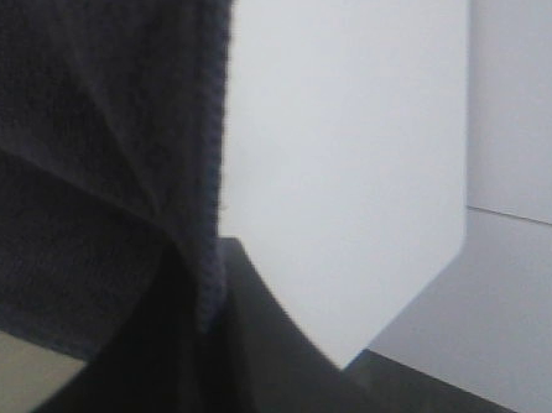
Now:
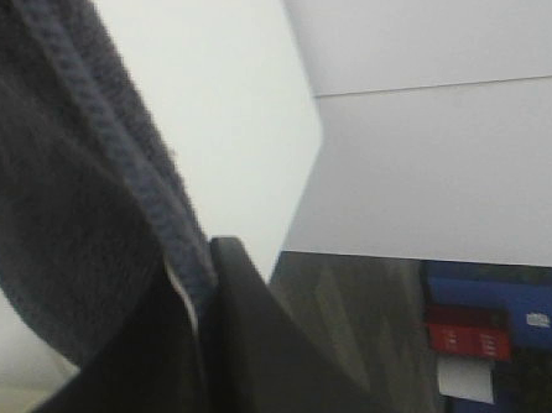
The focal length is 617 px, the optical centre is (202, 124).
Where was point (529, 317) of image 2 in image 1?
out of view
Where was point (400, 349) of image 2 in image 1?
out of view
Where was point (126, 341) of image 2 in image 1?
on the gripper
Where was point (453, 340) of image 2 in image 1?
out of view
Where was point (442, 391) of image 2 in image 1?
out of view
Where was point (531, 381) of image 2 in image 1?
out of view
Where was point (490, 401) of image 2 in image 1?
out of view
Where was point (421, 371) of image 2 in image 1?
out of view
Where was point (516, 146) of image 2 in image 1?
out of view
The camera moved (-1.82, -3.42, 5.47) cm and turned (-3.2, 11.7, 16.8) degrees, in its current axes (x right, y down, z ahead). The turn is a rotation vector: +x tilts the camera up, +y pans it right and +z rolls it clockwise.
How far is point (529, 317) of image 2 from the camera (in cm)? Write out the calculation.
In image 1: out of view, so can't triangulate
Estimated depth ≈ 300.1 cm
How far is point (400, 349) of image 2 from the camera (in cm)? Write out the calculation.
In image 1: out of view, so can't triangulate
Estimated depth ≈ 313.1 cm
